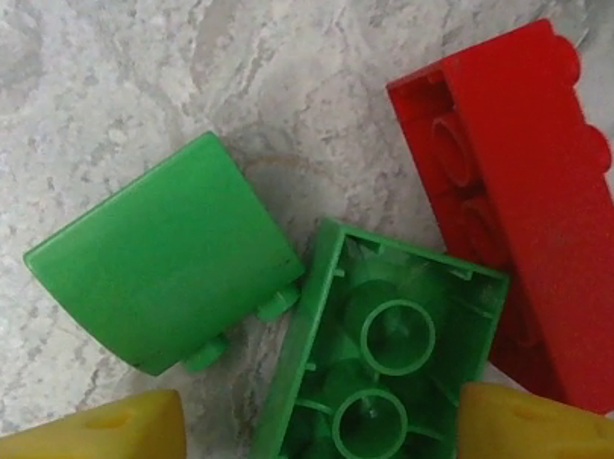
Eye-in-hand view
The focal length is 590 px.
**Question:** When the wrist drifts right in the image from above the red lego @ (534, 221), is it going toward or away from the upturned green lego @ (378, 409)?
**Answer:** away from

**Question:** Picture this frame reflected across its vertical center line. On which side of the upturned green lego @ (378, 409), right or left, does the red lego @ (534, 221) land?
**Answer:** left

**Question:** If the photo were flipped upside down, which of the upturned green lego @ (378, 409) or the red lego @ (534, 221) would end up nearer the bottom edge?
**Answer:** the red lego

